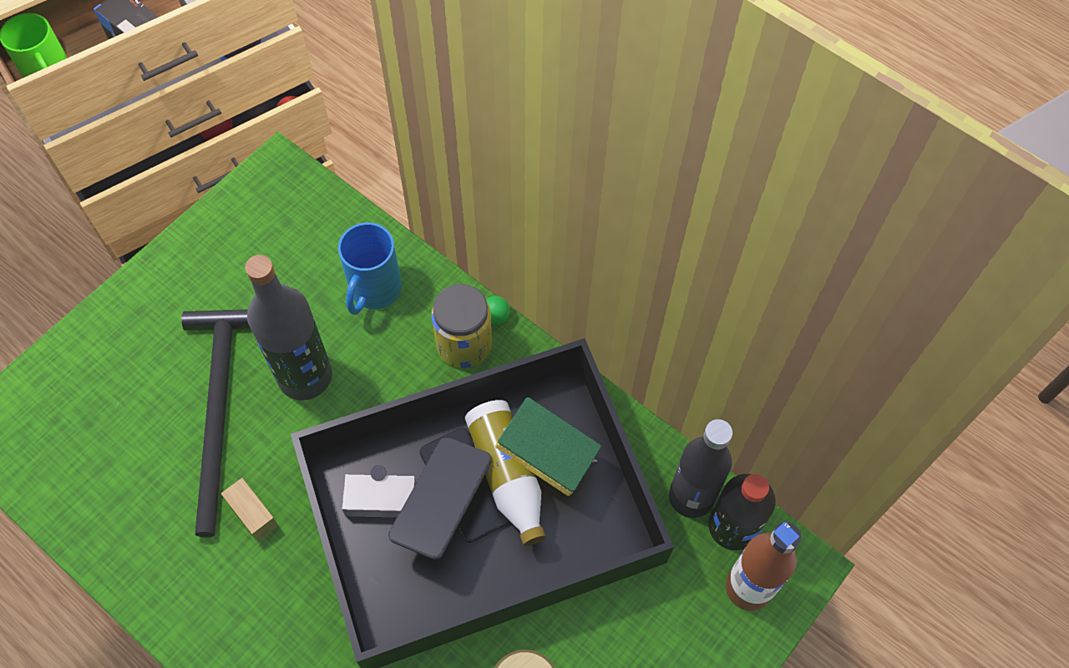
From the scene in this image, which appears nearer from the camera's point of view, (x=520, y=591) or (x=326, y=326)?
(x=520, y=591)

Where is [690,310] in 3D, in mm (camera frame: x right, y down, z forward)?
(243, -37, 1772)

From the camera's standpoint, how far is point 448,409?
1531 millimetres

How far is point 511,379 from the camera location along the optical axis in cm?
151.7

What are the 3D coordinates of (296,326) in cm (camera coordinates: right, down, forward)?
(-28.8, -1.0, 137.5)

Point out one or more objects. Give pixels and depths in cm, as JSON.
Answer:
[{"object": "mug", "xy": [365, 254], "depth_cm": 160.4}, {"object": "ball", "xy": [498, 310], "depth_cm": 156.4}]

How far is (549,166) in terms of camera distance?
174.4 cm

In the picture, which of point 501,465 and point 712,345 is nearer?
point 501,465

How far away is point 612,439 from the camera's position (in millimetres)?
1495

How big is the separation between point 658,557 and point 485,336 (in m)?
0.36

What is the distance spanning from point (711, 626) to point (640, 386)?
0.76 m

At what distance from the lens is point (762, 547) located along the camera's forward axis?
1.28m

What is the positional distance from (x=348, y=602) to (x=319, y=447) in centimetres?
21.4

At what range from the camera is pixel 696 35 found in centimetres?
128.3

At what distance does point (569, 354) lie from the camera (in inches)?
59.54

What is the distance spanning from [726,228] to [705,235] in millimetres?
54

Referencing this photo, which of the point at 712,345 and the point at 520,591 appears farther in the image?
the point at 712,345

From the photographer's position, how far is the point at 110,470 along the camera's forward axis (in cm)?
149.6
